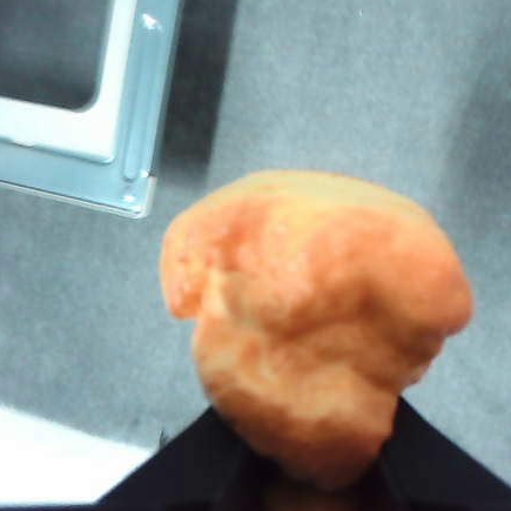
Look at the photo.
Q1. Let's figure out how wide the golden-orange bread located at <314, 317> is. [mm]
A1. I'd say 46 millimeters.

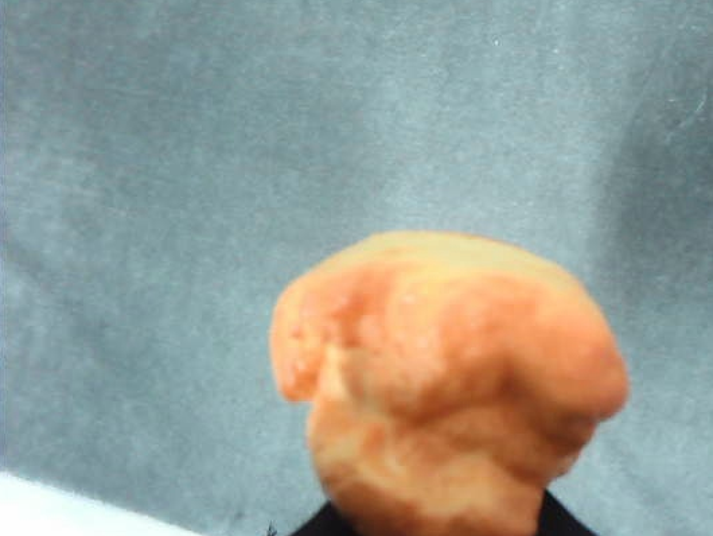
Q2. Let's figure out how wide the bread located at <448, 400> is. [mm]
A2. I'd say 45 millimeters.

